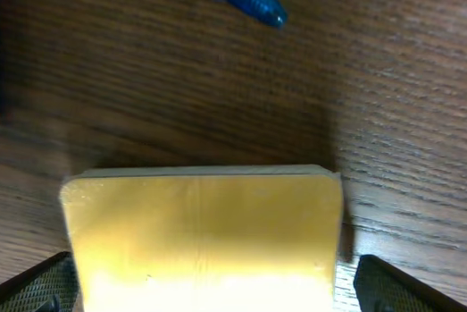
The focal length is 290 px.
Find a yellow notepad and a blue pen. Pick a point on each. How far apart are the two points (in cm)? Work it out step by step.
Yellow notepad: at (205, 241), depth ≈ 8.5 cm
Blue pen: at (272, 16), depth ≈ 7.5 cm
Gap in the image plane ≈ 6.4 cm
Depth gap = 8.5 - 7.5 = 1.0 cm
Distance = √(gap in the image plane² + depth gap²) = √(6.4² + 1.0²) = 6.5 cm
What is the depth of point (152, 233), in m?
0.08
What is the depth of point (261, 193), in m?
0.08
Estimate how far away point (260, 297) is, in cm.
9.0
